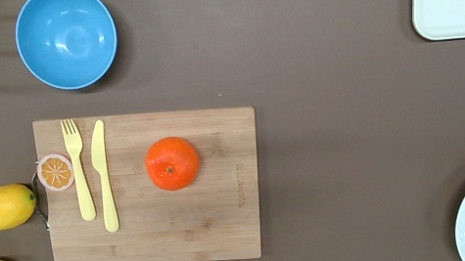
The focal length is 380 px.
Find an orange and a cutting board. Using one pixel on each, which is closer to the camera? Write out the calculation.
Orange: pixel (173, 161), depth: about 51.1 cm
Cutting board: pixel (206, 220), depth: about 58.5 cm
Depths: 51.1 < 58.5
Answer: orange
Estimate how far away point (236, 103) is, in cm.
56.3
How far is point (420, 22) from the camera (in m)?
0.53
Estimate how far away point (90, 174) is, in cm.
57.4
